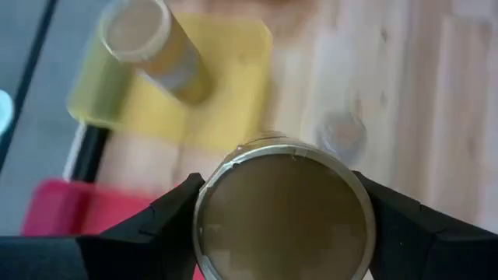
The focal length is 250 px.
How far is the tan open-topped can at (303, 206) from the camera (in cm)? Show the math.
True size ≈ 5.6 cm
Endpoints: (196, 206), (371, 206)
Size in the image = 371 − 196 = 175 px
Depth = focal length × true size / size in the image = 250 × 5.6 / 175 = 8.0 cm
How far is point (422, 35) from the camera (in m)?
0.276
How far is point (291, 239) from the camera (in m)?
0.080
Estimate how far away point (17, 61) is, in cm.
150.3
